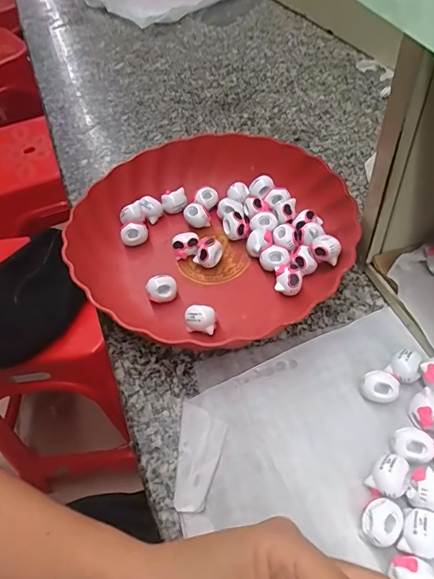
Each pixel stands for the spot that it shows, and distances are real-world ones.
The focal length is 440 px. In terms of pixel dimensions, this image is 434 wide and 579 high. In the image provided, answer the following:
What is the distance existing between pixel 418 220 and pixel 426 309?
7.3 centimetres

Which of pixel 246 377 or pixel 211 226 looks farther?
pixel 211 226

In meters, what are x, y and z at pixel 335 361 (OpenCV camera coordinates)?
(0.090, 0.054, 0.331)

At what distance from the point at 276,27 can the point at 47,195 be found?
62.3cm

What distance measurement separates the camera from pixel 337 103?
1.974 feet

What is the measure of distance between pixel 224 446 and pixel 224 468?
0.56 inches

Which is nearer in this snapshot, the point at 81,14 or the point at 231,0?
the point at 231,0

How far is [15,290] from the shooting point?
71.4 cm

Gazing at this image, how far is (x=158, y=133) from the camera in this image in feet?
1.94

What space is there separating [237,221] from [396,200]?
14.3 centimetres

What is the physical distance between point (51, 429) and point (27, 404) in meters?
0.09

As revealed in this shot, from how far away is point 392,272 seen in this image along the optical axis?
357 millimetres

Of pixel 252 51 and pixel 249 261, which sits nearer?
pixel 249 261

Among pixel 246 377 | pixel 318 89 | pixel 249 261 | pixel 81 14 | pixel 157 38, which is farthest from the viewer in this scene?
pixel 81 14

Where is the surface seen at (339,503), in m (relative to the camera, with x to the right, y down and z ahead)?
(0.076, 0.132, 0.271)

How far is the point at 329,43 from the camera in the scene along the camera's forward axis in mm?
745

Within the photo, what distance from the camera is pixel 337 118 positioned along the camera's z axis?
0.57m

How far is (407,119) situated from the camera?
0.907 ft

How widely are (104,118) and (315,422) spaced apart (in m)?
0.52

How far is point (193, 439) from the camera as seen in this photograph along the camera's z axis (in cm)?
29.9

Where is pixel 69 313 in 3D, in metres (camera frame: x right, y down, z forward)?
(-0.237, 0.039, 0.706)

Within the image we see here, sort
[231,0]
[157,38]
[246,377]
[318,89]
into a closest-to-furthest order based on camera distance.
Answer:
[246,377], [318,89], [157,38], [231,0]

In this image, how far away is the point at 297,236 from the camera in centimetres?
40.0
